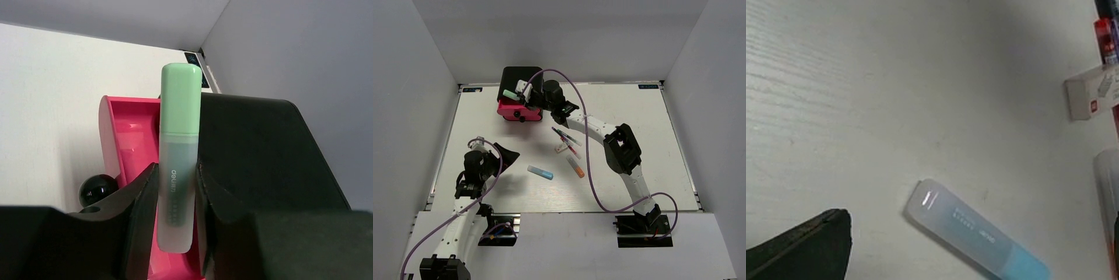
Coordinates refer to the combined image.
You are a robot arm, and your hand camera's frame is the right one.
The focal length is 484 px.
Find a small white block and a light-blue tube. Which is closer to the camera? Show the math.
Small white block: pixel (1096, 95), depth ≈ 35.3 cm
Light-blue tube: pixel (977, 254), depth ≈ 27.8 cm
Compare the depths: 27.8 < 35.3
Closer to the camera: light-blue tube
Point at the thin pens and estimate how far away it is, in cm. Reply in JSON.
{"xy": [1112, 3], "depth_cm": 37.7}
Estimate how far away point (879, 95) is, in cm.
23.8
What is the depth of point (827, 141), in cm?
22.0
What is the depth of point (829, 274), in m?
0.13
